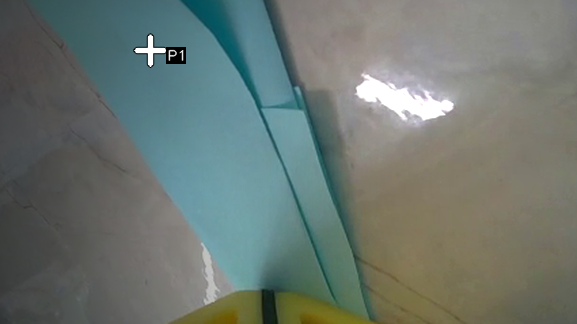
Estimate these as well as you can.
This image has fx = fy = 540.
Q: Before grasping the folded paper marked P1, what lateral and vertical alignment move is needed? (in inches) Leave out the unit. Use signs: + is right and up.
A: [-0.8, 1.8]
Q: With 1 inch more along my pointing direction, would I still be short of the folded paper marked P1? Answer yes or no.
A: no
